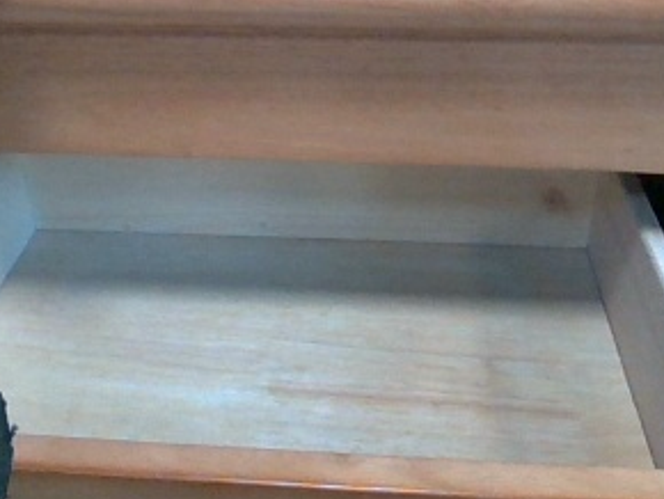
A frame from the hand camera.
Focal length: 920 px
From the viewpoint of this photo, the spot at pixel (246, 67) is 38 cm away.
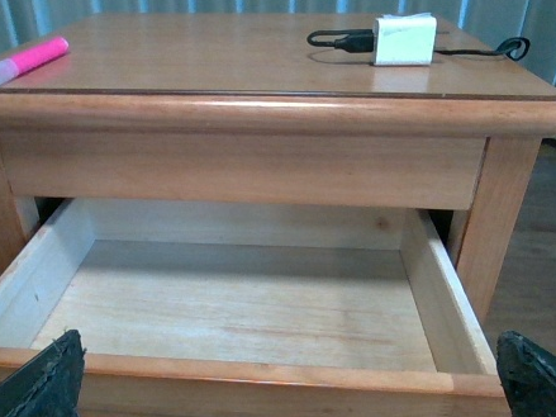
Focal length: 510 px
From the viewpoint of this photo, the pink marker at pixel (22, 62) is 41 cm away.
